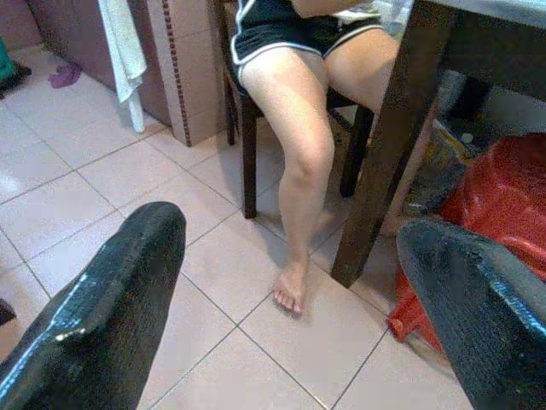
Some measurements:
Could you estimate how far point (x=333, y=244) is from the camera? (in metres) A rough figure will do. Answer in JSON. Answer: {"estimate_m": 1.04}
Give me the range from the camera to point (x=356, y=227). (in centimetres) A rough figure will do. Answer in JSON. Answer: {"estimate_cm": 80}
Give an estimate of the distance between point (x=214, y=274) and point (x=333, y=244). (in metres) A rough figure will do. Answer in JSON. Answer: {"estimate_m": 0.36}
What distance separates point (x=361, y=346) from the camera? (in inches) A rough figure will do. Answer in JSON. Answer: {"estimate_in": 33}
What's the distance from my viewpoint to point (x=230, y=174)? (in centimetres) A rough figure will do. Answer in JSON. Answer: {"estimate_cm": 121}
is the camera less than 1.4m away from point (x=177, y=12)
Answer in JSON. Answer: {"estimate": true}
